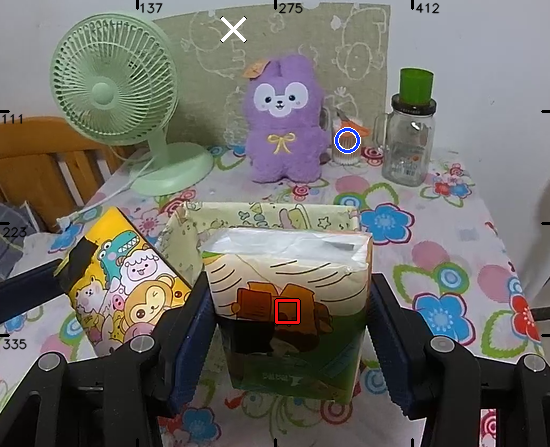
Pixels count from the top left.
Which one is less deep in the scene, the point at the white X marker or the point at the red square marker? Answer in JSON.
{"answer": "point at the red square marker"}

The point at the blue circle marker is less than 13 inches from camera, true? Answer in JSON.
{"answer": false}

